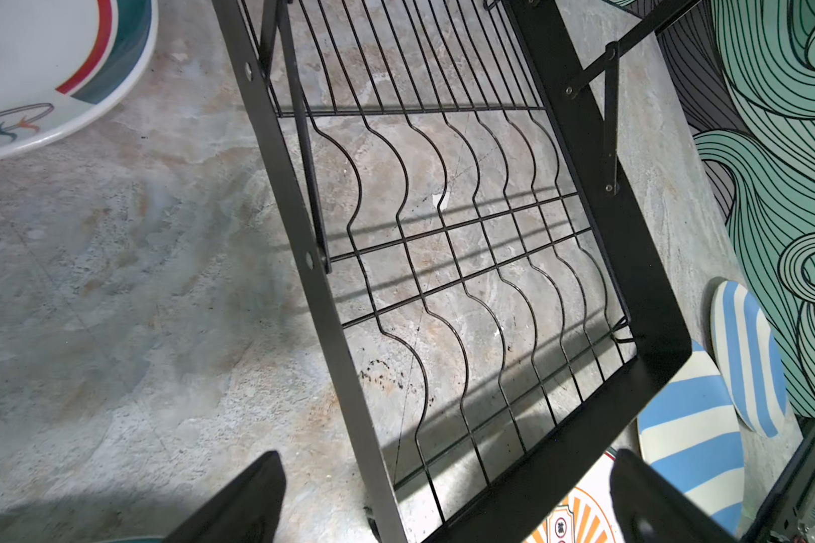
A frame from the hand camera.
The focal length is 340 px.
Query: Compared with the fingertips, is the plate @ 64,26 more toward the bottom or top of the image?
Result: top
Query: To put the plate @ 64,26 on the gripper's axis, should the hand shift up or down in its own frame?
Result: up
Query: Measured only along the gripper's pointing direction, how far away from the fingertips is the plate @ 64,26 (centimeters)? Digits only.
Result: 14.7
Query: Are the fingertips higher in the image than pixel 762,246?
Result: no
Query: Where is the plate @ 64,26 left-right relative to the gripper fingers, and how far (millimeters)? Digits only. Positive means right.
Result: -198
